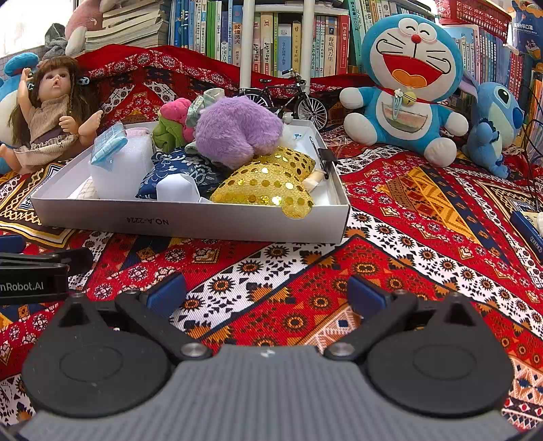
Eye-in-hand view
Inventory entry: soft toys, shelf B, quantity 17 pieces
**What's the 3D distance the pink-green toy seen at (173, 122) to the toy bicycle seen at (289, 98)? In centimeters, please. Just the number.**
25.3

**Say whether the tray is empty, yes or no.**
No, it's full of items.

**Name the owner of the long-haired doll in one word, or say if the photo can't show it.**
Unknown

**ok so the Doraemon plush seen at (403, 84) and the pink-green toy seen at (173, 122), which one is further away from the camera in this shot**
Doraemon plush

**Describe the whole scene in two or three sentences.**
A pale, shallow tray full of soft toys and other small items sits on a table covered with a red, black and white patterned cloth. Behind it are a row of books, a small model bicycle, a long-haired doll and several plush toys, including a large blue Doraemon. Dark gripper parts fill the bottom of the view.

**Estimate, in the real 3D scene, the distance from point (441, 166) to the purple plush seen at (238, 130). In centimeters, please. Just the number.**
32.4

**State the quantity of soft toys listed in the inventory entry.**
17 pieces

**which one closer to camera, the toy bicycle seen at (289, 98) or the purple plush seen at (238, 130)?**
purple plush

